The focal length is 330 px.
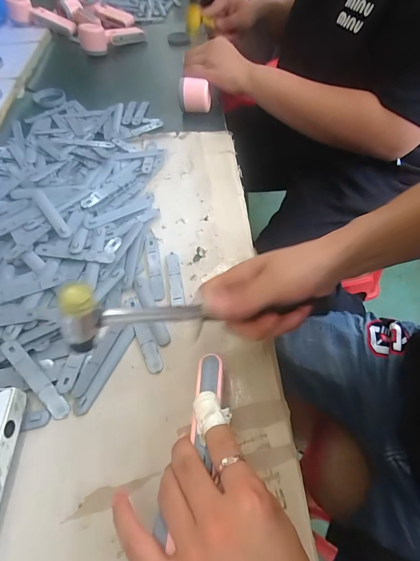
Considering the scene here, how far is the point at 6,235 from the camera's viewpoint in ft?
1.40

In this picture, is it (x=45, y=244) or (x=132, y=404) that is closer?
(x=132, y=404)

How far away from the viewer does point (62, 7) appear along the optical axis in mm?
883

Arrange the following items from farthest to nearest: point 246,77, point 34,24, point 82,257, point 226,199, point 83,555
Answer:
1. point 34,24
2. point 246,77
3. point 226,199
4. point 82,257
5. point 83,555

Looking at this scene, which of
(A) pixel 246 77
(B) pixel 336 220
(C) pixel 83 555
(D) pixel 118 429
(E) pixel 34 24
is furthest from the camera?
(E) pixel 34 24

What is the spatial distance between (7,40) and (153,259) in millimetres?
813

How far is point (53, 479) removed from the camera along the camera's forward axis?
30.1 centimetres

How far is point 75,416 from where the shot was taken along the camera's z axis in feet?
1.07

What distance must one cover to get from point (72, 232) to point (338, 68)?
496 millimetres

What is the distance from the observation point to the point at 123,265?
1.351 ft

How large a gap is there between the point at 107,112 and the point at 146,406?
0.55 m

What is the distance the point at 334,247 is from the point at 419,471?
29.1 centimetres

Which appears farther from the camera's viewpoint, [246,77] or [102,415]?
[246,77]

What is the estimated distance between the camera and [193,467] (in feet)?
0.78

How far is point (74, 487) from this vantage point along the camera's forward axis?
11.68 inches

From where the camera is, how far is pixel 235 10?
0.63 m

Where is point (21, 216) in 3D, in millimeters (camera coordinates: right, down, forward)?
(-238, -83, 438)

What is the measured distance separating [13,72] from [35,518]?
84.9 cm

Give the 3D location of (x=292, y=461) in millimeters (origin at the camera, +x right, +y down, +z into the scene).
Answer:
(74, 158, 291)

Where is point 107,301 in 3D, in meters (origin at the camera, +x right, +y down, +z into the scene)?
(-0.116, 0.023, 0.394)

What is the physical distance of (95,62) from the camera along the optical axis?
30.23 inches

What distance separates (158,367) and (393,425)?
30.7cm

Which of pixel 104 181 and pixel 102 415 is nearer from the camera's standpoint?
pixel 102 415
